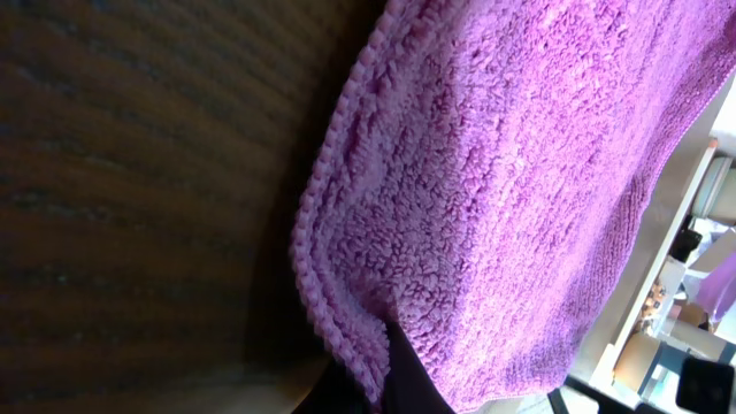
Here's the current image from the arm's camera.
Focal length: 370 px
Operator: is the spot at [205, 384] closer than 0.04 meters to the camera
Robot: no
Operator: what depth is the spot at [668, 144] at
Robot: Maybe 259 millimeters.
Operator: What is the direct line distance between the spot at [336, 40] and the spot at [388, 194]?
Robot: Straight line: 33 millimeters.
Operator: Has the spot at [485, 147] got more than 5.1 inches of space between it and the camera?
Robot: no
